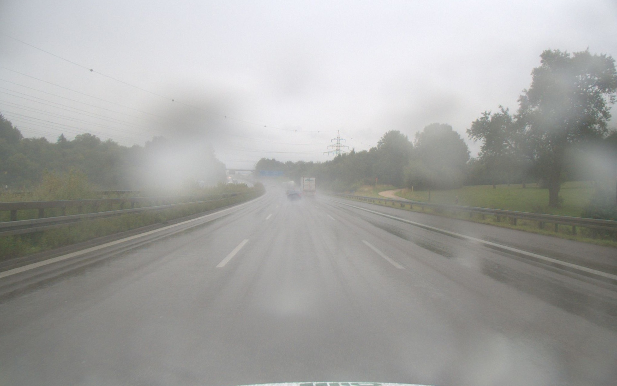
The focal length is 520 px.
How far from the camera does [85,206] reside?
16.0 meters

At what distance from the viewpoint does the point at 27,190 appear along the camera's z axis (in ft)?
50.6

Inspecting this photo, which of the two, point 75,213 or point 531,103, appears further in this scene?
point 531,103

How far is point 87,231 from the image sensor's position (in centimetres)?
1500

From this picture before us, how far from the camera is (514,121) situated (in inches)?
2439

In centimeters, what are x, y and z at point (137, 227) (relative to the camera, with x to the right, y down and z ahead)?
(-666, 135, 1958)

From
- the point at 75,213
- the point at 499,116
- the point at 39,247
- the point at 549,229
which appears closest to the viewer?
the point at 39,247

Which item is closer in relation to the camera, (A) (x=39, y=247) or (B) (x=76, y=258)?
(B) (x=76, y=258)

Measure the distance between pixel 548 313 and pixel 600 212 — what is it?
16958 mm

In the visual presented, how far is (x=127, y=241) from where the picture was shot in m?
15.6

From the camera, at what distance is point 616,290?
332 inches

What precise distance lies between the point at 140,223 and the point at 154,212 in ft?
7.35

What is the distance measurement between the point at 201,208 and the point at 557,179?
44594 millimetres

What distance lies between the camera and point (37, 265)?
1038 centimetres

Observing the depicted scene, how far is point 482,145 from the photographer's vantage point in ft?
202

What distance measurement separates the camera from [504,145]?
60.1 meters

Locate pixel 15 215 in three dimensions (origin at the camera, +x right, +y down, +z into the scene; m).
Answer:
(-7.79, 0.63, 13.57)

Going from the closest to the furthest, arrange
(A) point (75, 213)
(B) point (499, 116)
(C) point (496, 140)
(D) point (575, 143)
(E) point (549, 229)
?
(A) point (75, 213) → (E) point (549, 229) → (D) point (575, 143) → (C) point (496, 140) → (B) point (499, 116)

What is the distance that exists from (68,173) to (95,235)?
6.18 meters

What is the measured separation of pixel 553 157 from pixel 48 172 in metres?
55.8

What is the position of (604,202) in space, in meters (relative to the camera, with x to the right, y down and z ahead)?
(11.85, 0.47, 21.12)

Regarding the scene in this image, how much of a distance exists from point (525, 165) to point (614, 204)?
44.5 metres
